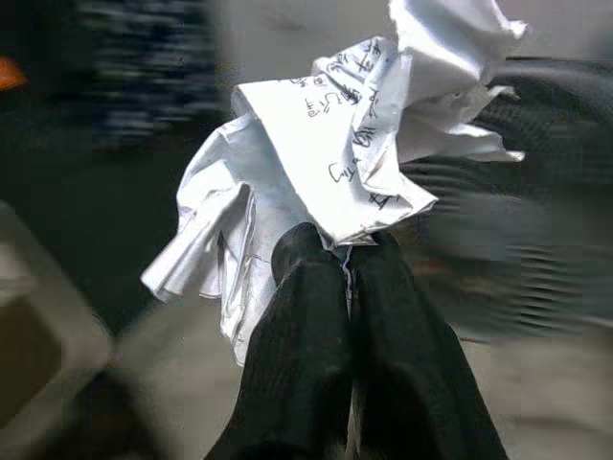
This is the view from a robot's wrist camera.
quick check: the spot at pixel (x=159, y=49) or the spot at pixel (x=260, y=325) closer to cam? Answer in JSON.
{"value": "spot at pixel (x=260, y=325)"}
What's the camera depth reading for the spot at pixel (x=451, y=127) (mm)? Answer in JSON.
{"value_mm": 105}
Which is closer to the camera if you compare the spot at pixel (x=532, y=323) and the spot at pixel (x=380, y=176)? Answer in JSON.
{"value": "spot at pixel (x=380, y=176)"}
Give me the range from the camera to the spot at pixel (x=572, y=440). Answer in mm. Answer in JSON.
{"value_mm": 802}
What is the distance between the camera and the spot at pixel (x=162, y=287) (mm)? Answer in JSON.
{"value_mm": 107}
